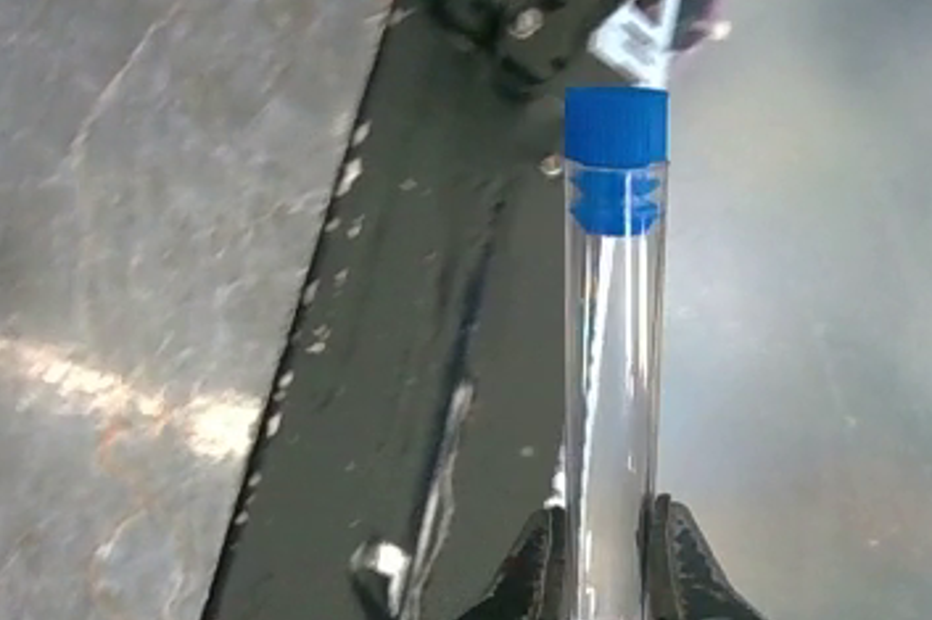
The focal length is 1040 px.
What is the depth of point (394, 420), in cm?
34.4
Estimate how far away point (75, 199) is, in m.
0.281
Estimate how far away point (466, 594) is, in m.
0.356
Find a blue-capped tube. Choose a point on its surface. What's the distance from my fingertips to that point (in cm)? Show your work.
Where the fingertips would meet: pixel (610, 516), depth ≈ 14.9 cm
Blue-capped tube: pixel (616, 125), depth ≈ 12.0 cm
Forward = object depth − fingertip depth = 12.0 − 14.9 = -2.9 cm
Right of the fingertips ≈ 0.1 cm
Down from the fingertips ≈ -4.9 cm
Distance = √(forward² + right² + down²) = √((-2.9)² + 0.1² + (-4.9)²) = 5.7 cm
